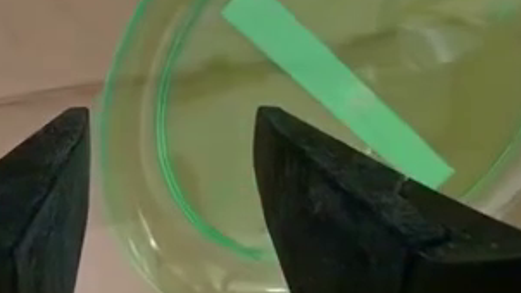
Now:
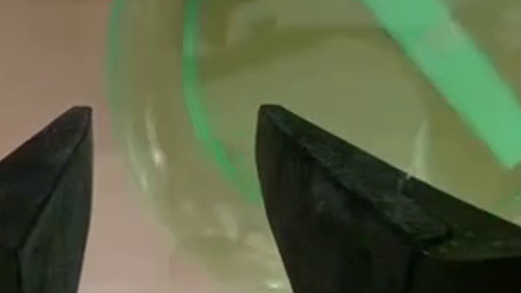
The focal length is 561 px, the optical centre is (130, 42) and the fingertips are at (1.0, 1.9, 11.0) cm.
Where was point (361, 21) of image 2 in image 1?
[298, 97]
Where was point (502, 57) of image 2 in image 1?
[408, 112]
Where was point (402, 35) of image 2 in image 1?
[329, 103]
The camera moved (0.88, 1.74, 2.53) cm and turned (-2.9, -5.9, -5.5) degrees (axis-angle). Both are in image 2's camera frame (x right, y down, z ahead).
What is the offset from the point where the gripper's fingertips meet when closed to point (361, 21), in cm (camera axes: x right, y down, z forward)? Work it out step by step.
In image 1: (298, 97)
Lens distortion: small
Without the rotation = (298, 97) rotated by (2.9, 5.9, 5.5) degrees = (357, 89)
Disparity in y = 89 − 21 = 68 px
Pixels from centre = 89 − 42 = 47 px
Depth = (focal length × move down − pixels from centre × move ahead) ÷ disparity = (561 × 1.74 − 47 × 2.53) ÷ 68 = (976.14 − 118.91) ÷ 68 = 857.23 ÷ 68 = 12.6 cm
Right of the camera = (x − centre x) × depth ÷ focal length = (361 − 130) × 12.6 ÷ 561 = 5.2 cm
Down from the camera = (y − centre y) × depth ÷ focal length = (21 − 42) × 12.6 ÷ 561 = -0.5 cm
Offset = (right, down, depth) − fingertips = (5.2, -0.5, 12.6) − (1.0, 1.9, 11.0) = (4.2, -2.4, 1.6) cm
Between the fingers? no
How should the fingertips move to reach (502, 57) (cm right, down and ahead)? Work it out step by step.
In image 1: (408, 112)
Lens distortion: small
Without the rotation = (408, 112) rotated by (2.9, 5.9, 5.5) degrees = (475, 117)
Disparity in y = 117 − 57 = 60 px
Pixels from centre = 117 − 42 = 75 px
Depth = (focal length × move down − pixels from centre × move ahead) ÷ disparity = (561 × 1.74 − 75 × 2.53) ÷ 60 = (976.14 − 189.75) ÷ 60 = 786.39 ÷ 60 = 13.1 cm
Right of the camera = (x − centre x) × depth ÷ focal length = (502 − 130) × 13.1 ÷ 561 = 8.7 cm
Down from the camera = (y − centre y) × depth ÷ focal length = (57 − 42) × 13.1 ÷ 561 = 0.4 cm
Offset = (right, down, depth) − fingertips = (8.7, 0.4, 13.1) − (1.0, 1.9, 11.0) = (7.7, -1.5, 2.1) cm
Between the fingers? no
